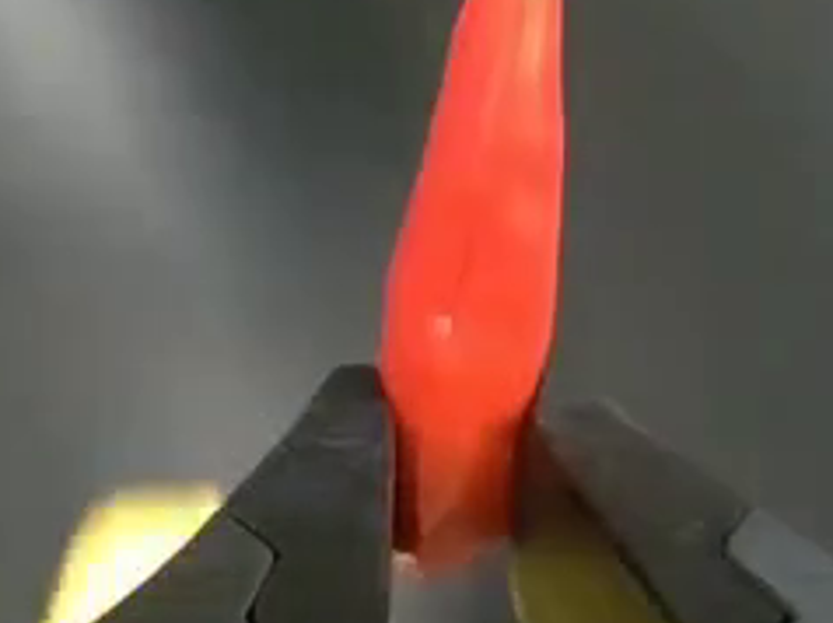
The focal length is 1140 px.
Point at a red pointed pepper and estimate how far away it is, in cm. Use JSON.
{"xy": [481, 236], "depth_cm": 8.8}
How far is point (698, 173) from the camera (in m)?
0.214
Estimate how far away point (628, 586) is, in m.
0.069
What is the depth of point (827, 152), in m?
0.213
